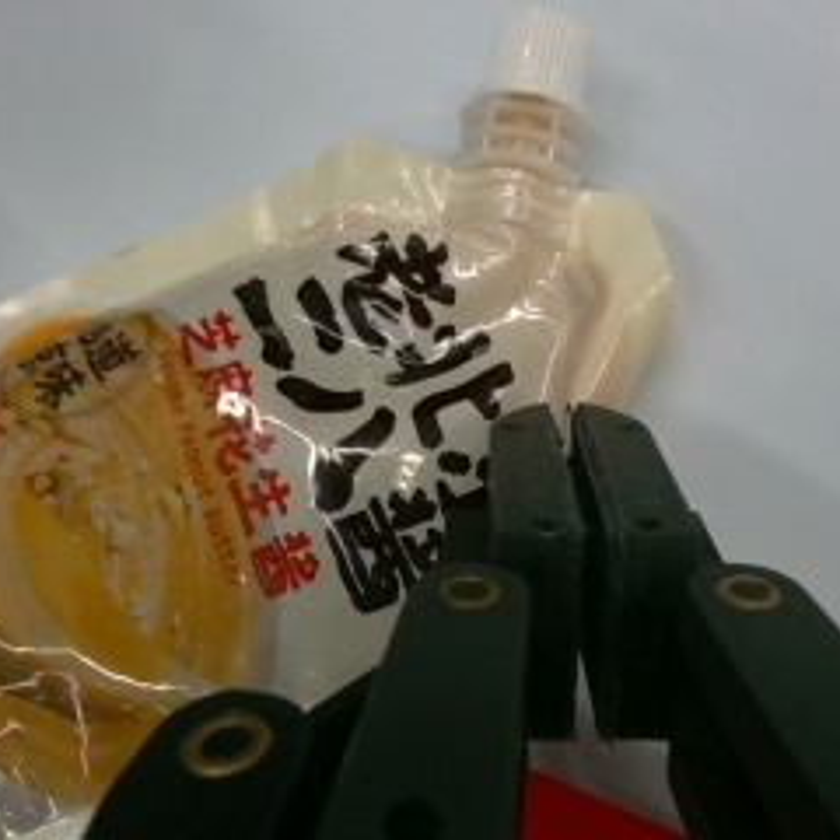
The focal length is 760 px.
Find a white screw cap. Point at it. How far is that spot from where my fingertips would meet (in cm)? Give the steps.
Where the fingertips would meet: at (555, 463), depth ≈ 11.2 cm
White screw cap: at (540, 43), depth ≈ 11.3 cm
Ahead = object depth − fingertip depth = 11.3 − 11.2 = 0.1 cm
Right of the fingertips ≈ -0.2 cm
Down from the fingertips ≈ -6.3 cm
Distance = √(ahead² + right² + down²) = √(0.1² + (-0.2)² + (-6.3)²) = 6.3 cm
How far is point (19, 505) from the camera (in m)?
0.10
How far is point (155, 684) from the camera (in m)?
0.10
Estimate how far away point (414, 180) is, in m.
0.11
